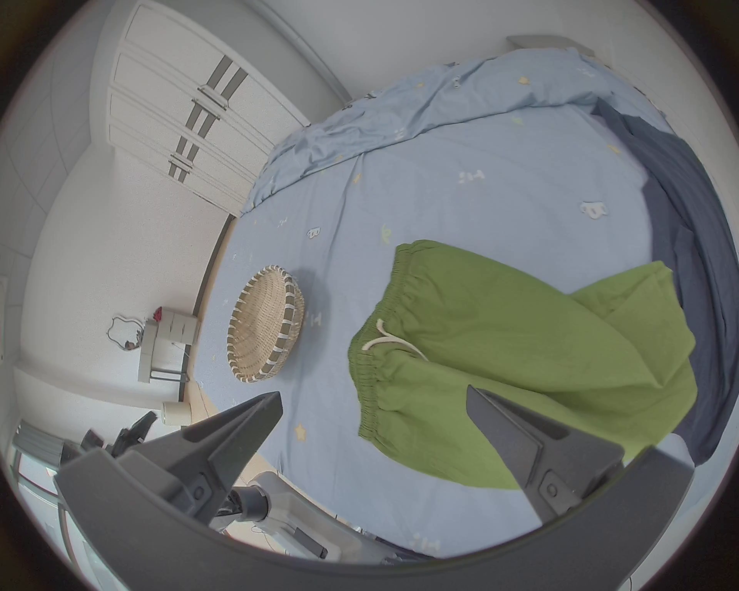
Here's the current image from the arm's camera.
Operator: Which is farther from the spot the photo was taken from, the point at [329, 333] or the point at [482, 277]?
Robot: the point at [329, 333]
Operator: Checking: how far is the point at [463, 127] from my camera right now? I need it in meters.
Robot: approximately 0.368 metres
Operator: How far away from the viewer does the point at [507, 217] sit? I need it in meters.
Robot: approximately 0.268 metres
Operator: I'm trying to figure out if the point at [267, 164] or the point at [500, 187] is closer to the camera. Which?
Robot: the point at [500, 187]
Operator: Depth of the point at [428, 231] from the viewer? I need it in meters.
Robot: approximately 0.336 metres
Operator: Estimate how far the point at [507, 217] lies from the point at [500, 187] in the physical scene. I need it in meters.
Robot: approximately 0.070 metres
